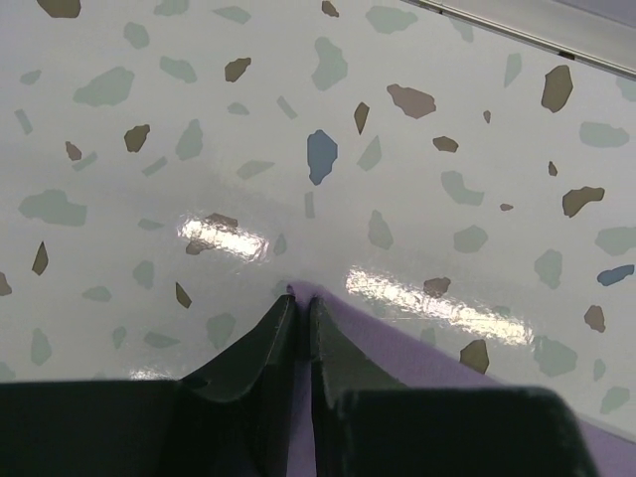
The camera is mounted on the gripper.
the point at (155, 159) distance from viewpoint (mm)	154
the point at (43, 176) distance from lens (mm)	153
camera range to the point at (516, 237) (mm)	156
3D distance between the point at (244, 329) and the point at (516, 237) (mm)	115
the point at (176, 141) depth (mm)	155
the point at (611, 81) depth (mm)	161
